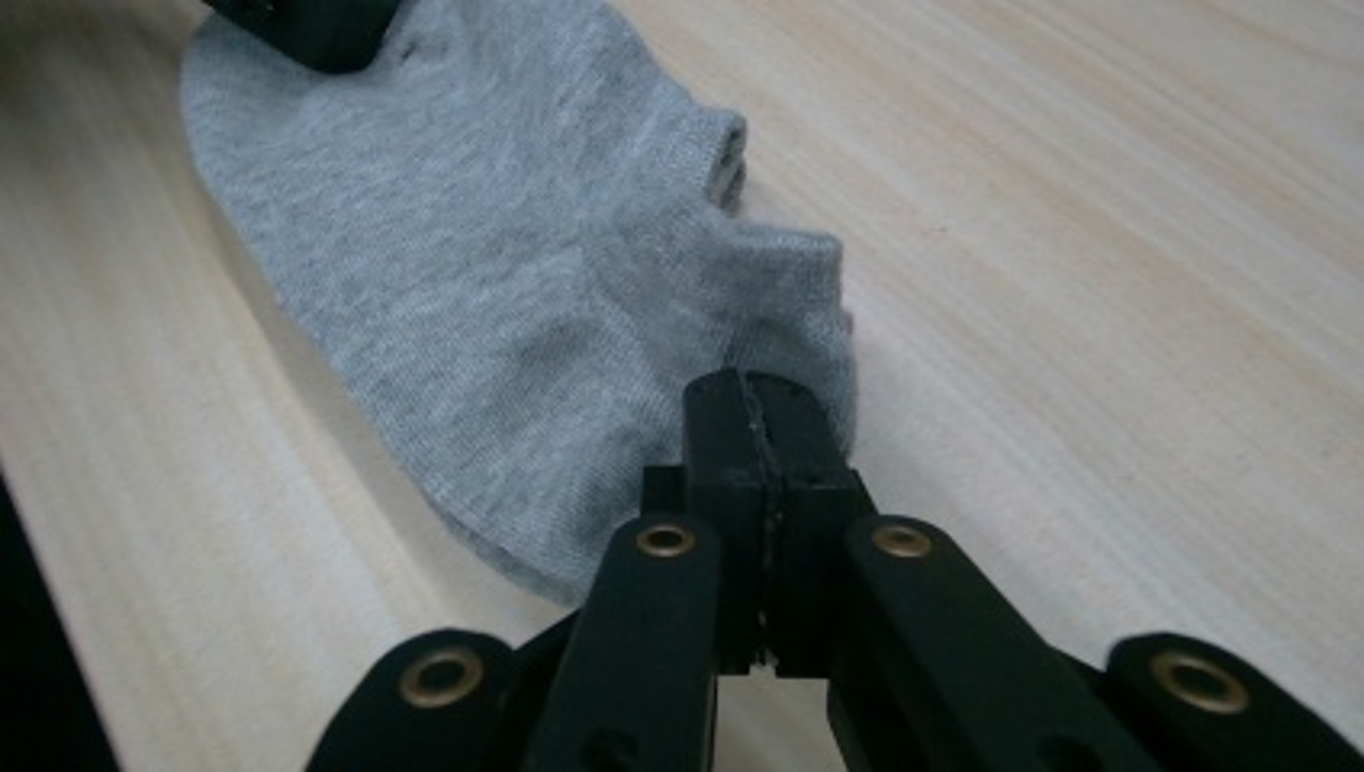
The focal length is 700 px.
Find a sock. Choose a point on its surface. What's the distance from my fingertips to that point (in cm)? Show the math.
Where the fingertips would meet: at (736, 426), depth ~ 11.2 cm
Sock: at (513, 323), depth ~ 11.1 cm
Forward = object depth - fingertip depth = 11.1 - 11.2 = -0.1 cm
Right of the fingertips ~ -3.6 cm
Down from the fingertips ~ -1.6 cm
Straight-line distance = sqrt(forward**2 + right**2 + down**2) = sqrt((-0.1)**2 + (-3.6)**2 + (-1.6)**2) = 3.9 cm
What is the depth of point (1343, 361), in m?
0.119
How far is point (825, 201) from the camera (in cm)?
13.9
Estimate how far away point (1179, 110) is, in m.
0.143
